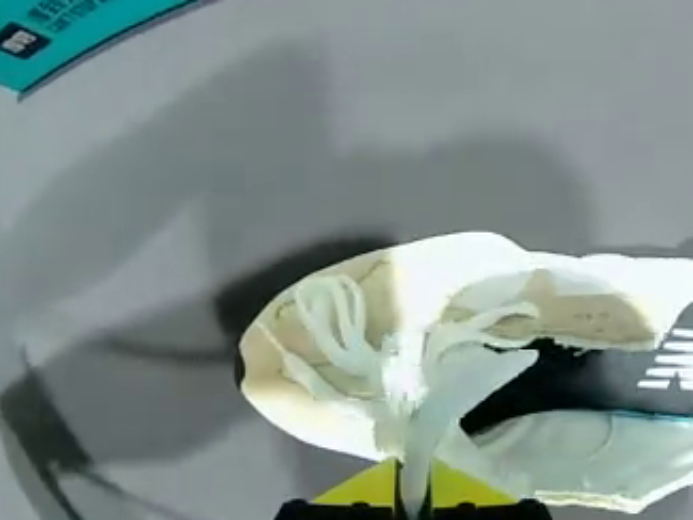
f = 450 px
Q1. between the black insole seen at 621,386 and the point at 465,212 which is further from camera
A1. point at 465,212

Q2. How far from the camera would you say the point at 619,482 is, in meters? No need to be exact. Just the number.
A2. 0.13

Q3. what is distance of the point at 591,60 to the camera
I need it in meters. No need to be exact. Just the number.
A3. 0.21

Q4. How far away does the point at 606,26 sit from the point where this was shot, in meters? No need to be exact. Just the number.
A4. 0.21

